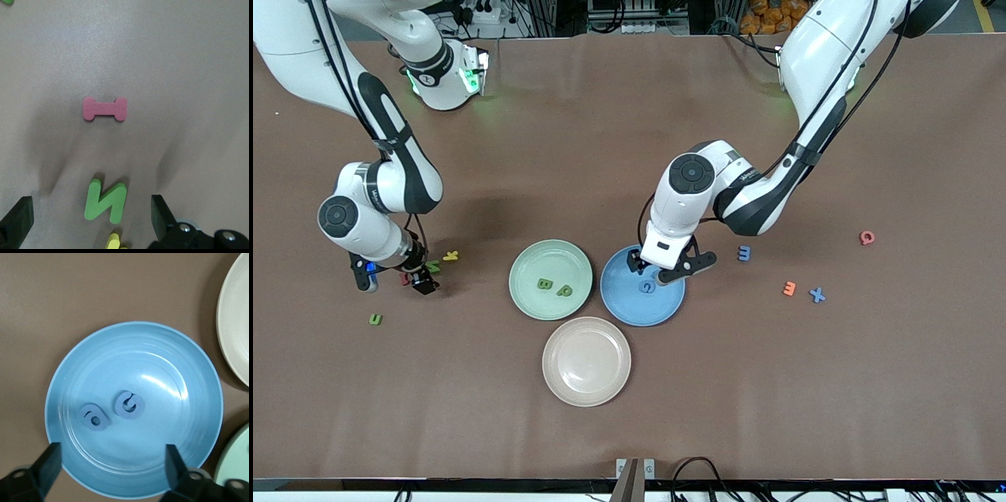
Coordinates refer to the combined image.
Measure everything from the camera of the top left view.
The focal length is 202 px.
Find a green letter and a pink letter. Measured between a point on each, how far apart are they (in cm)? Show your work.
Green letter: pixel (105, 201), depth ≈ 15.8 cm
Pink letter: pixel (105, 109), depth ≈ 14.8 cm
Offset across the image ≈ 7.2 cm
Depth offset = 15.8 - 14.8 = 1.0 cm
Straight-line distance = √(offset across the image² + depth offset²) = √(7.2² + 1.0²) = 7.3 cm
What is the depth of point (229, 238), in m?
0.093
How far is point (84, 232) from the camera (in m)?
0.168
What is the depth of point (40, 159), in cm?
15.9
